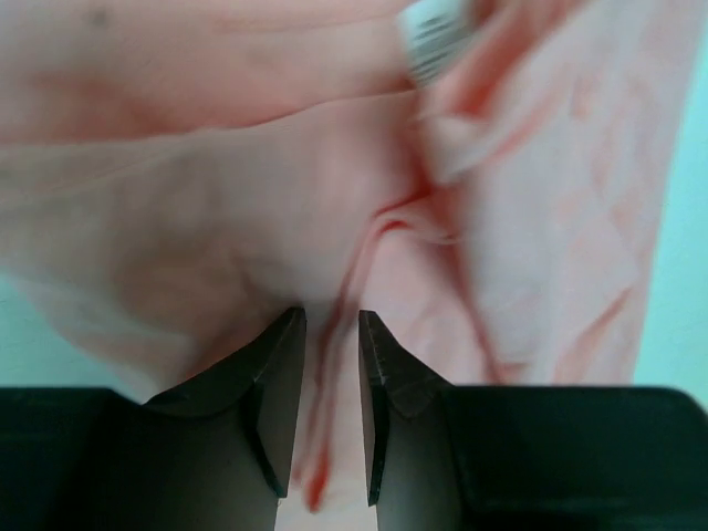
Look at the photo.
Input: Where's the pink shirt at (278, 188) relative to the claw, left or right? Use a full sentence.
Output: The pink shirt at (278, 188) lies to the gripper's left.
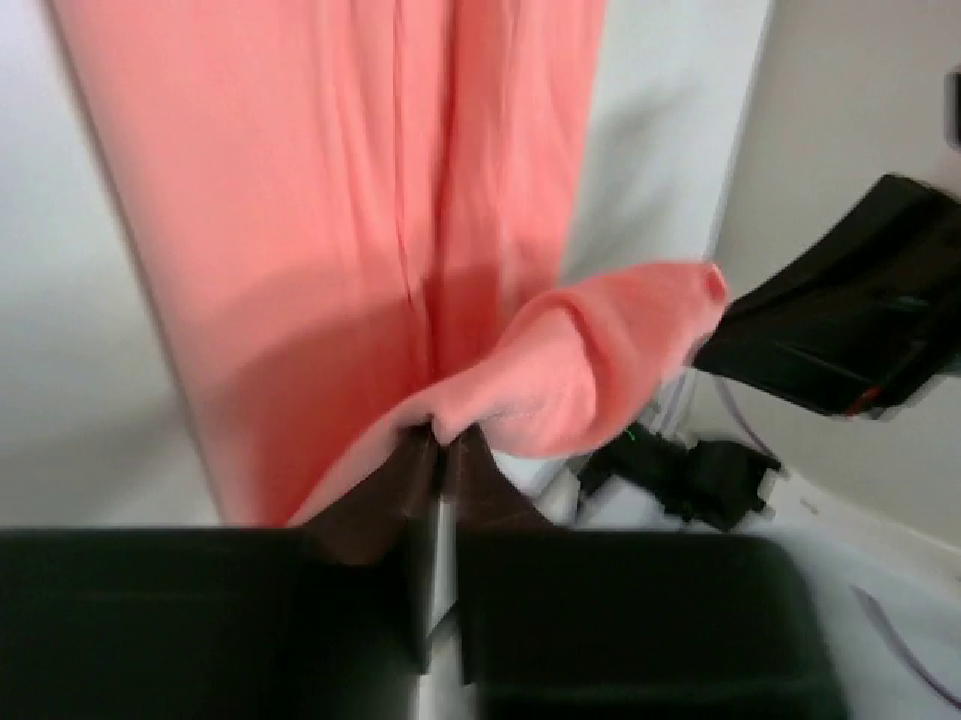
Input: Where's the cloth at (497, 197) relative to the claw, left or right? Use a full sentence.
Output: The cloth at (497, 197) lies to the gripper's right.
